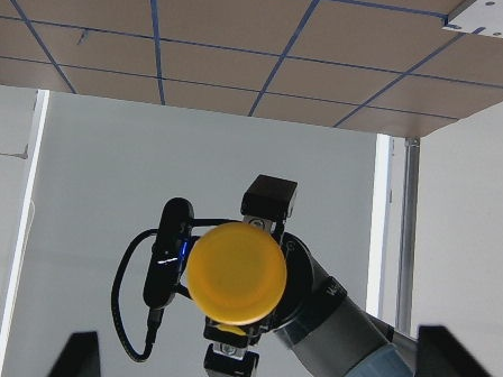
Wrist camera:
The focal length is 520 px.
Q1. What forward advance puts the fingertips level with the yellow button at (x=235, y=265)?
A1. Around 1.7 in forward.

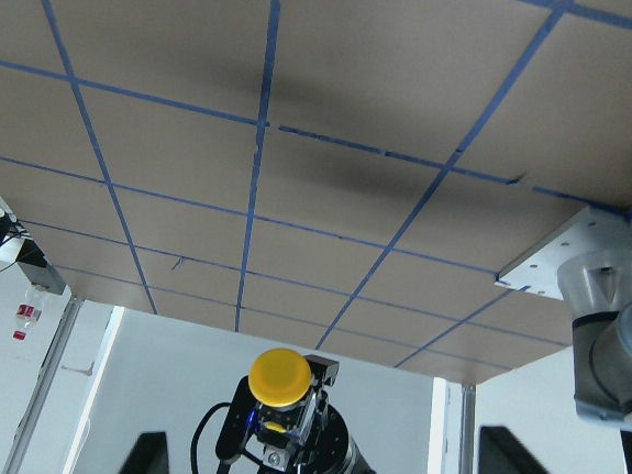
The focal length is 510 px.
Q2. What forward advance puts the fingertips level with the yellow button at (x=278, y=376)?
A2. Around 10.0 in forward.

